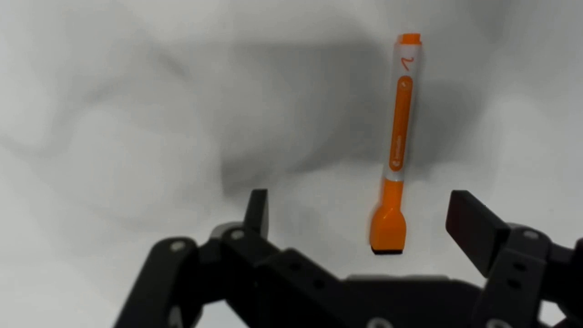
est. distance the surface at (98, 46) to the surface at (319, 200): 5.8 inches
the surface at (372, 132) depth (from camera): 7.5 inches
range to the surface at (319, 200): 8.1 inches
